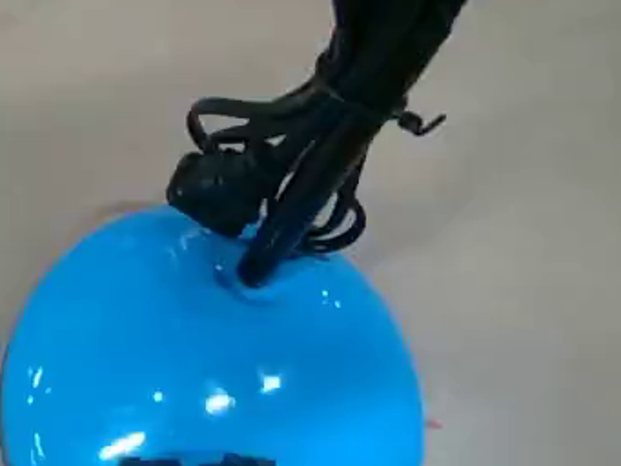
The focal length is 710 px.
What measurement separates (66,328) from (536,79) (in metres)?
0.268

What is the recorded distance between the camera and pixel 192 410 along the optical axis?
220 mm

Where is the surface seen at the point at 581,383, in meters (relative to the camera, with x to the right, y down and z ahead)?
(0.107, 0.060, 0.289)

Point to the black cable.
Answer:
(372, 35)

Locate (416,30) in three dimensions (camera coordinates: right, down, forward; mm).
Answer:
(20, -39, 141)

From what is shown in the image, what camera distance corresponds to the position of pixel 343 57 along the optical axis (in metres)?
0.150

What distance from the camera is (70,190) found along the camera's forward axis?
0.806ft

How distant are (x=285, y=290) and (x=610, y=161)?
0.201m

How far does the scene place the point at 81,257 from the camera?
0.224 meters

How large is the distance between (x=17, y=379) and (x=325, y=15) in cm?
22.0

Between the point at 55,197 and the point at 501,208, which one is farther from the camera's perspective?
the point at 501,208

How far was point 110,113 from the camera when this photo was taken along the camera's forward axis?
10.55 inches

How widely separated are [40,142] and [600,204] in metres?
0.251

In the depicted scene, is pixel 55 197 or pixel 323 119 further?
pixel 55 197

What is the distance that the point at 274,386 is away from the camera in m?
0.233

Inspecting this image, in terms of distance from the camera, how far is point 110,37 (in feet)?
0.937

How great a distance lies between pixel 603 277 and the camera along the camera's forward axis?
1.055 ft

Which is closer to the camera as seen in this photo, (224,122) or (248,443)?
(248,443)
